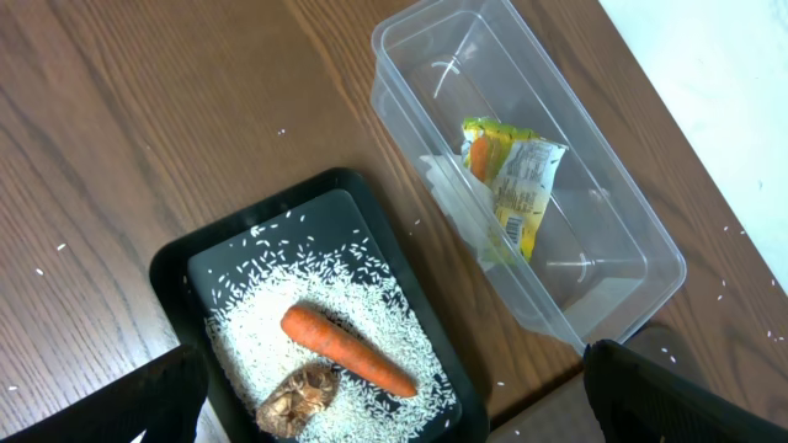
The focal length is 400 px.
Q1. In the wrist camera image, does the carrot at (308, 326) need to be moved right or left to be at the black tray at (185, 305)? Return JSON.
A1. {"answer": "left"}

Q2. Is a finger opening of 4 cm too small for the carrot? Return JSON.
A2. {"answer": false}

